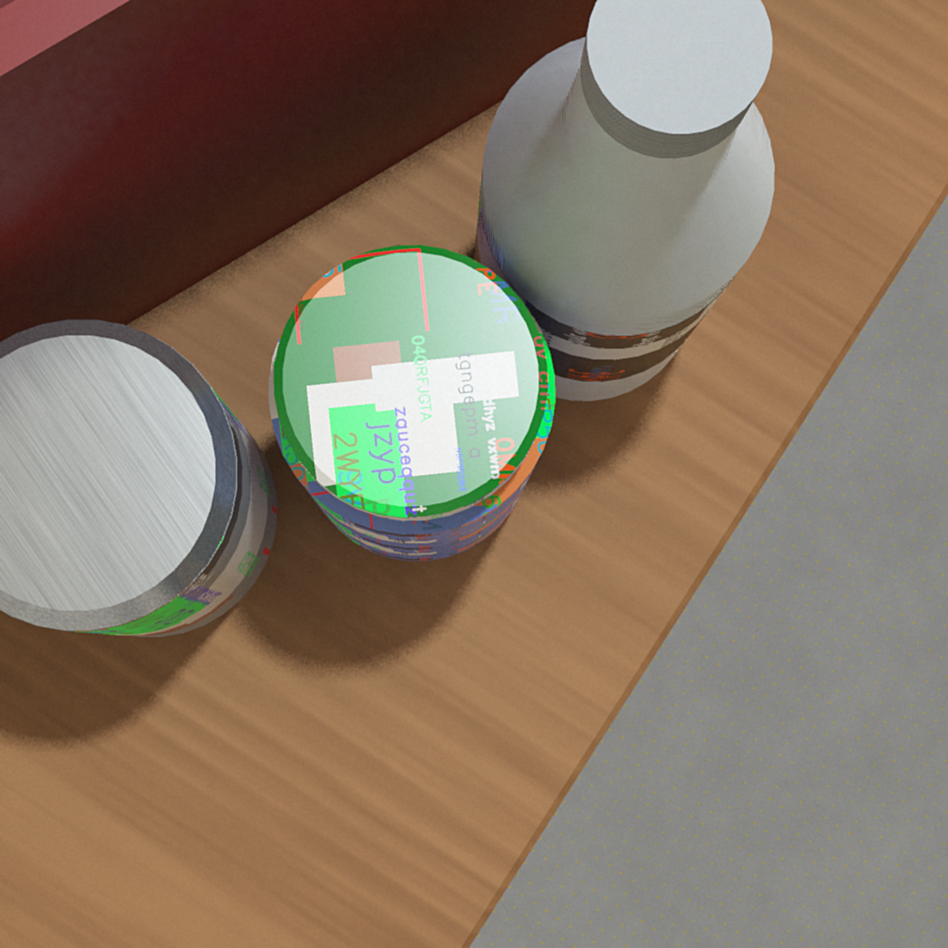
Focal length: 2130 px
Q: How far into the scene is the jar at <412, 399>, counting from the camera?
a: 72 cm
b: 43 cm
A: b
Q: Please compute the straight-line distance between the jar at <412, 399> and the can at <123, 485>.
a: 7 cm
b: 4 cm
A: a
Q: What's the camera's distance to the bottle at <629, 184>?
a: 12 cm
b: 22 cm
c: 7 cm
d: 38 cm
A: d
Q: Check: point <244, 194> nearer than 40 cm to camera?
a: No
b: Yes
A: a
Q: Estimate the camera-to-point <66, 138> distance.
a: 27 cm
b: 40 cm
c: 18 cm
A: b
